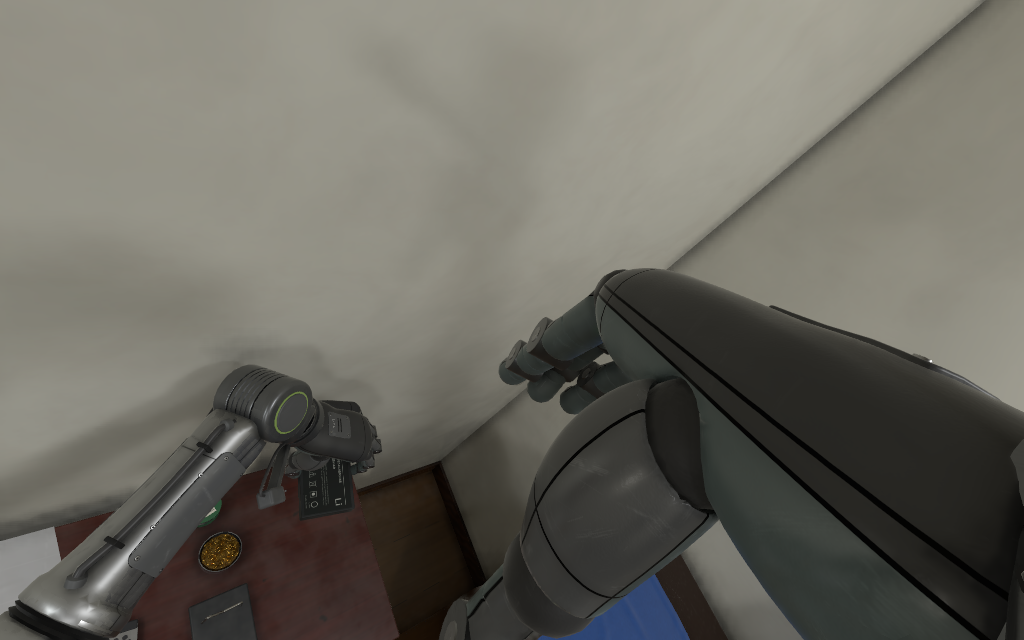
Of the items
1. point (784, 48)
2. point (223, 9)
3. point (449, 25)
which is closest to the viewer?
point (223, 9)

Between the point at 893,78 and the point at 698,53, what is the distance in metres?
0.47

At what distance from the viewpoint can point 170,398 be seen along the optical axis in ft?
1.75

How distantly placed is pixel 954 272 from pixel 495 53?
28.89 inches

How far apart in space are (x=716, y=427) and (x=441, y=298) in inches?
22.21

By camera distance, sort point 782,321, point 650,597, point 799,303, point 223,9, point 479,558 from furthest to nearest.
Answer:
point 479,558 > point 650,597 > point 799,303 > point 223,9 > point 782,321

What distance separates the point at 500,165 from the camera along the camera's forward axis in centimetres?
43.8

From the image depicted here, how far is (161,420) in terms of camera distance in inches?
22.29

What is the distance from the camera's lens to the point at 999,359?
0.59 m

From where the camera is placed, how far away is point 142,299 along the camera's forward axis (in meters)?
0.38

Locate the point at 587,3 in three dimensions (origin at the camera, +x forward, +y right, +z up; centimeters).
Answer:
(32.9, 5.9, 24.6)

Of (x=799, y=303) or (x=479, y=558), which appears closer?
(x=799, y=303)

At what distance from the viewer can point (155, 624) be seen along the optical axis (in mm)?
638

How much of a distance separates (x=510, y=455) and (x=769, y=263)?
95.5cm

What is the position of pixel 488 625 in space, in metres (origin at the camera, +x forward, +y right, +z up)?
(0.117, -0.006, -0.084)

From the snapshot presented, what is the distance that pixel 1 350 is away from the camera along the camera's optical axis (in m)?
0.36

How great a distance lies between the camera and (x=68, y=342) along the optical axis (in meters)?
0.39

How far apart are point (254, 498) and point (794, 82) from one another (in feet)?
3.56

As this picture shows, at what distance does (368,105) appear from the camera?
1.055 feet

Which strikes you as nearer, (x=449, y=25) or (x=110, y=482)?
(x=449, y=25)

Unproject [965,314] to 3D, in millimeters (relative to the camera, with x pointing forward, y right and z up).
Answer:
(616, 658, 8)

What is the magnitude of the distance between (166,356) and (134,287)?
0.13 meters

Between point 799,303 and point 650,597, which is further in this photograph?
point 650,597
